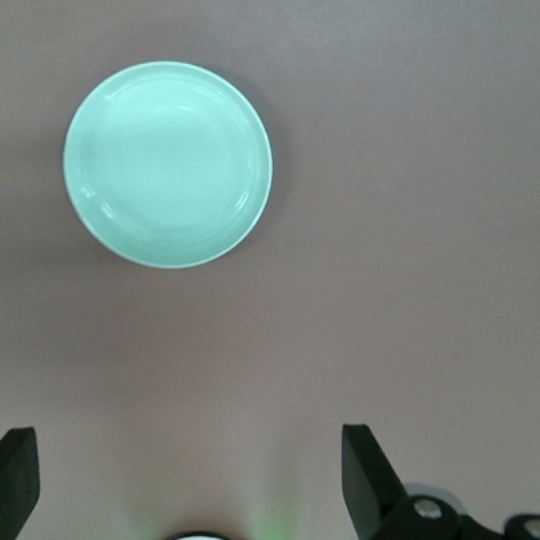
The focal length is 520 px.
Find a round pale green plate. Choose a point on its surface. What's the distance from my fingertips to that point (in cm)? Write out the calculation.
Where the fingertips would meet: pixel (189, 434), depth ≈ 16.4 cm
Round pale green plate: pixel (169, 150), depth ≈ 50.7 cm
Ahead = object depth - fingertip depth = 50.7 - 16.4 = 34.3 cm
Right of the fingertips ≈ -4.3 cm
Down from the fingertips ≈ -15.4 cm
Distance = √(ahead² + right² + down²) = √(34.3² + (-4.3)² + (-15.4)²) = 37.8 cm
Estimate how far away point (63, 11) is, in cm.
47.1
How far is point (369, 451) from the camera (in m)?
0.127
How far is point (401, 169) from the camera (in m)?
0.514
